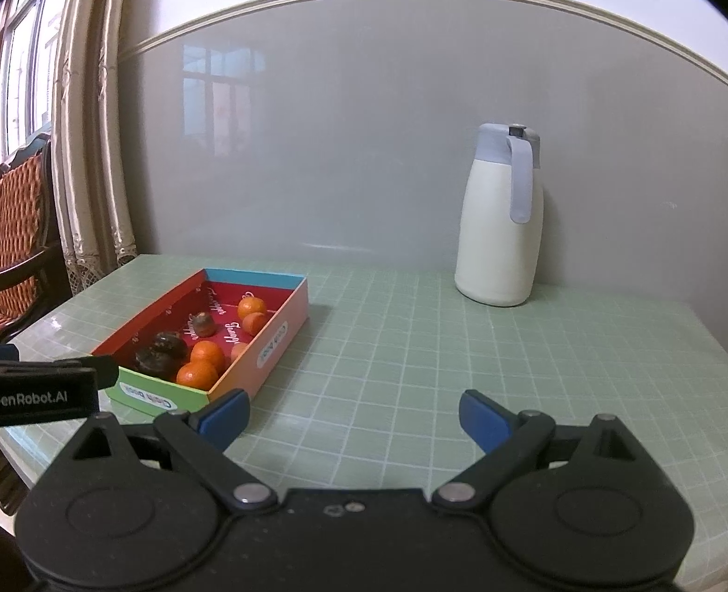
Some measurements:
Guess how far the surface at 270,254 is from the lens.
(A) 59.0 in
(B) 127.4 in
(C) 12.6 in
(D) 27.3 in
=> D
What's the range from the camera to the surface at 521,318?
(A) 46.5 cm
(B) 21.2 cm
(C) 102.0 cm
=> A
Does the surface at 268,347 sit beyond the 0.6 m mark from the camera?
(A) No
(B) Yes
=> A
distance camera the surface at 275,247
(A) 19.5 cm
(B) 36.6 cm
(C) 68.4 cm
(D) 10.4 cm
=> C
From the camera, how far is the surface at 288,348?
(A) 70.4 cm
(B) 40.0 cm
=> B
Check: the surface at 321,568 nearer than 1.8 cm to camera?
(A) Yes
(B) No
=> B
